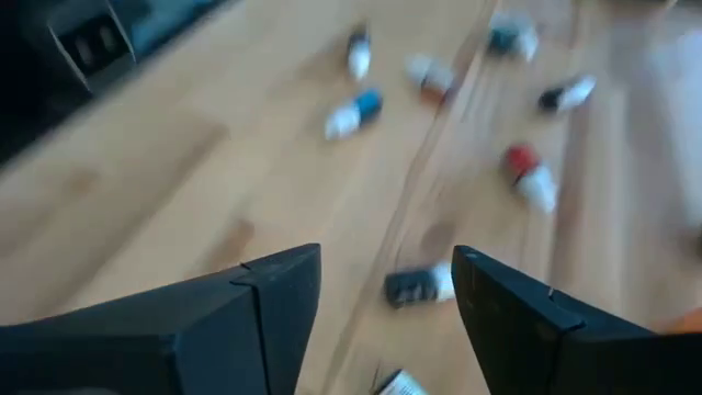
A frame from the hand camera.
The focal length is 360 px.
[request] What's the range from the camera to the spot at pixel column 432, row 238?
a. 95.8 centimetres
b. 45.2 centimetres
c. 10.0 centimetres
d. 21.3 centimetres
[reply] d
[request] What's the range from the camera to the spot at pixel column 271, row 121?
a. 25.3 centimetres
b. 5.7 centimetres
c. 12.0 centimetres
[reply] a
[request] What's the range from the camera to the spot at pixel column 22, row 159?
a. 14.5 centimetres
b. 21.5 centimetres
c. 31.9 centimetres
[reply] b
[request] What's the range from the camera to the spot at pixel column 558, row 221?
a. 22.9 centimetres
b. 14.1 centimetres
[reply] a
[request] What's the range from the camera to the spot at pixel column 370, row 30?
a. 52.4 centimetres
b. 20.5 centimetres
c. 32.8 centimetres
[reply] c
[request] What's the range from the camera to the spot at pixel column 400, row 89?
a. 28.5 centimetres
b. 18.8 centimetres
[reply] a
